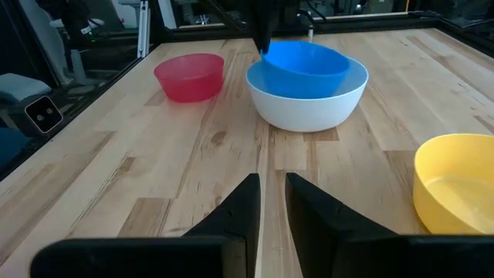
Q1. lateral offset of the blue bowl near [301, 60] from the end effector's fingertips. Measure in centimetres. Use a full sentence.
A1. To be in line with the blue bowl near [301, 60], the fingertips should slide 7.2cm right.

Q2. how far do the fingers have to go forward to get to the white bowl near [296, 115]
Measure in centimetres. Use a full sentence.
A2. The remaining forward travel before the fingers are even with the white bowl near [296, 115] is 20.5cm.

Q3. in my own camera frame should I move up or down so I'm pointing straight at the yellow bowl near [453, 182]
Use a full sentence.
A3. For the fingers to point right at the yellow bowl near [453, 182], the wrist-cam view says move down.

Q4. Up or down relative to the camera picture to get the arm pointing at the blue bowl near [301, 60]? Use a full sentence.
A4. In the gripper's camera frame, the direction toward the blue bowl near [301, 60] is up.

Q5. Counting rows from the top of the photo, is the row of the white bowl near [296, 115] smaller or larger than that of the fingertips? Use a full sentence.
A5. The row number is smaller for the white bowl near [296, 115].

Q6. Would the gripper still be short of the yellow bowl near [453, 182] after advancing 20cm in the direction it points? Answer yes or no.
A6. no

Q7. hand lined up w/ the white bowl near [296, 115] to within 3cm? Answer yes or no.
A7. no

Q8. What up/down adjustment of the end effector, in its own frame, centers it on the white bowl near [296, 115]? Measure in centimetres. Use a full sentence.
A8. For the arm to point straight at the white bowl near [296, 115], its up/down shift in the gripper frame is 2.5cm down.

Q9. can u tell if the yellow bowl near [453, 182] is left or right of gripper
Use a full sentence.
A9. For alignment with the yellow bowl near [453, 182], the direction of travel is right.

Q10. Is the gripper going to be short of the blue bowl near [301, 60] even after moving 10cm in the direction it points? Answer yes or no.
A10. yes

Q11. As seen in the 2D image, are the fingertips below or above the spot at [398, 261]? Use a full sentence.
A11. The fingertips appear above the spot at [398, 261] in the 2D image.

